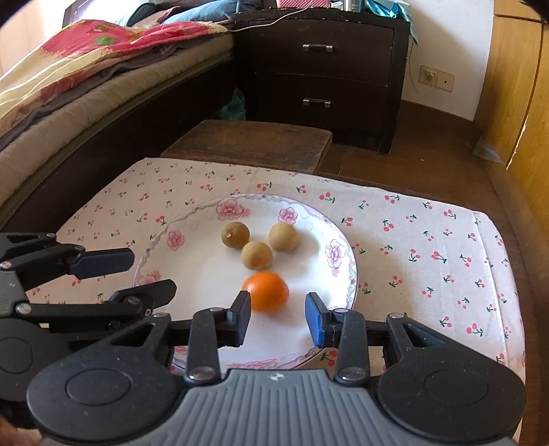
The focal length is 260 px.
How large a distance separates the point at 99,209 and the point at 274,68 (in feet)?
2.323

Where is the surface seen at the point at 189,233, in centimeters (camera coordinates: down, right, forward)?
(-0.5, -8.7, 24.6)

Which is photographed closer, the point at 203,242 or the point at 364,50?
the point at 203,242

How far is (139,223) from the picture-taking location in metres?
0.288

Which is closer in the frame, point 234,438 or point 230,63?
point 234,438

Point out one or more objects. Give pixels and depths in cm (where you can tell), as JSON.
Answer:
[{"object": "orange", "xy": [267, 290], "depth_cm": 17.5}, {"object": "cherry-print cloth", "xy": [429, 240], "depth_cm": 24.5}, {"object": "white floral plate", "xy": [191, 216], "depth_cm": 24.9}, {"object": "bed", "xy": [69, 85]}]

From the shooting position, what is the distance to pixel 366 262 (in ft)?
0.774

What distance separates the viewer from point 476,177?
76.3cm

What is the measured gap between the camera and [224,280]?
0.223 meters

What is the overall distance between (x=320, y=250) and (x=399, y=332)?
155 mm

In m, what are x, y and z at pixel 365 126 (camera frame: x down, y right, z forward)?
(-0.385, 0.305, 0.777)

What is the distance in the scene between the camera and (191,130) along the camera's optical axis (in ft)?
1.524

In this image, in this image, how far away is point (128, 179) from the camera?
0.361 metres

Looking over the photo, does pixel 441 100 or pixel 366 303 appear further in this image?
pixel 441 100

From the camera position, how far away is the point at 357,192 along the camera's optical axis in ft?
0.983

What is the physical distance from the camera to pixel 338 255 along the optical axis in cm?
21.2

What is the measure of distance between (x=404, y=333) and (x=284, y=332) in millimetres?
123

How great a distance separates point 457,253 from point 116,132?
22.46 inches
